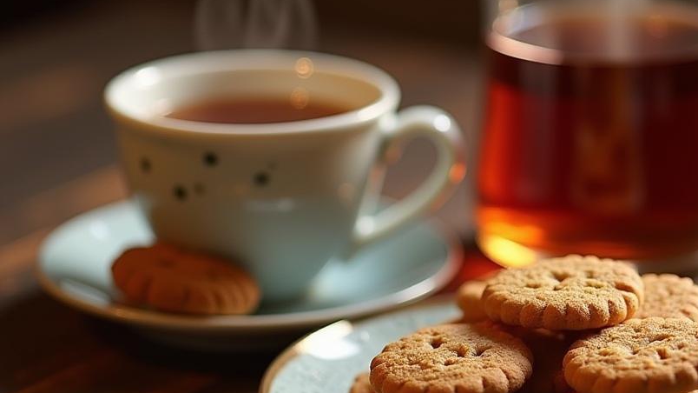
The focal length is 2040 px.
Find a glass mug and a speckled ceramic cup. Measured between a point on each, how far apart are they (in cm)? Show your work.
Glass mug: pixel (634, 82), depth ≈ 74.7 cm
Speckled ceramic cup: pixel (273, 162), depth ≈ 71.4 cm
Difference across the image ≈ 13.3 cm
Depth difference = 74.7 - 71.4 = 3.3 cm
Total distance = sqrt(difference across the image^2 + depth difference^2) = sqrt(13.3^2 + 3.3^2) = 13.7 cm
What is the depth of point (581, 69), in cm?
74.8
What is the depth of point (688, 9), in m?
0.780
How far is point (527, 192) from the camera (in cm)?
76.9
